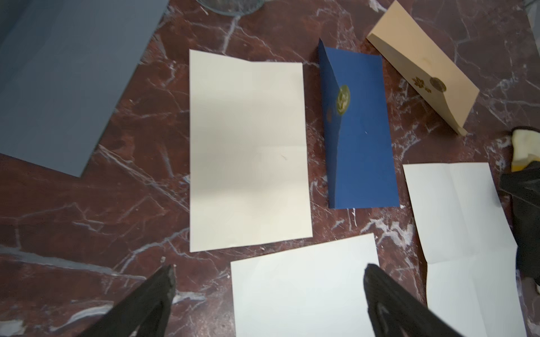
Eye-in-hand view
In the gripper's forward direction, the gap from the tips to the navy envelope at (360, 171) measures 0.17 meters.
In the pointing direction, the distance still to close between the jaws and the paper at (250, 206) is 0.11 meters.
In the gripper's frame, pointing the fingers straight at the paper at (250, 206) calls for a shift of 0.02 meters to the left and 0.05 meters down.
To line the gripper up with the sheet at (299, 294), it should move 0.03 meters to the right and 0.13 meters down.
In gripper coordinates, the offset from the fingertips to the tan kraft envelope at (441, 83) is 0.23 meters to the right, 0.07 meters up and 0.20 meters forward.
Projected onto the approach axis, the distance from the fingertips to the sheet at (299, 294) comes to 0.07 meters.
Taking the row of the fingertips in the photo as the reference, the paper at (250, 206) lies above it.
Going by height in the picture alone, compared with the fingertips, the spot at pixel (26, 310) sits lower.
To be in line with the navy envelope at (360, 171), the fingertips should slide 0.13 meters to the right.
